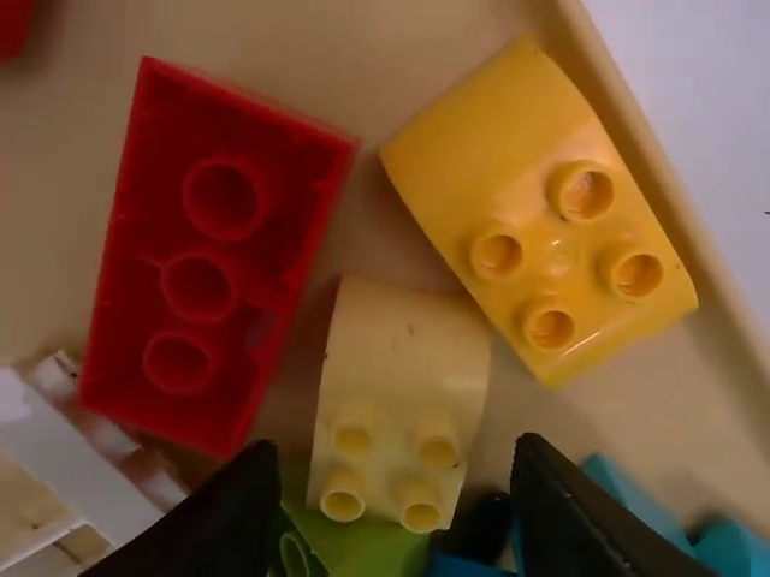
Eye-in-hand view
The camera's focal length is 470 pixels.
If the arm must approach the pale yellow block located at (x=403, y=343) from the side without crossing over the deeper yellow block located at (x=542, y=204) in the image, should it come from the right or left?
left
In standard image coordinates, where y grows downward, which of the red block located at (x=283, y=168) or the pale yellow block located at (x=403, y=343) has the smaller y value?
the red block
Someone named the side of the deeper yellow block located at (x=542, y=204) that the red block located at (x=283, y=168) is on and got it wrong. Which side did they name, right or left?
right
To avoid crossing, the arm entering from the image's right edge should take which object, the red block located at (x=283, y=168) or the pale yellow block located at (x=403, y=343)?
the pale yellow block
If a banner gradually covered the image from the top down, which of the deeper yellow block located at (x=542, y=204) or the green block located at (x=362, y=547) would be hidden first?
the deeper yellow block
